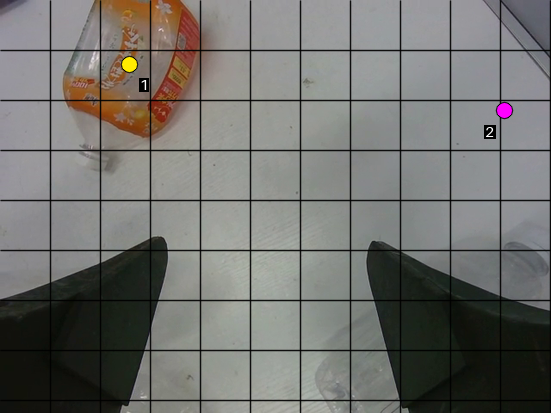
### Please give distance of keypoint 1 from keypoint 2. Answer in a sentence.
That's roughly 35.6 centimeters.

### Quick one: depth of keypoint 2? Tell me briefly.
Close to 29.7 centimeters.

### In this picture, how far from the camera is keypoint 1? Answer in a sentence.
It's about 33.6 centimeters away.

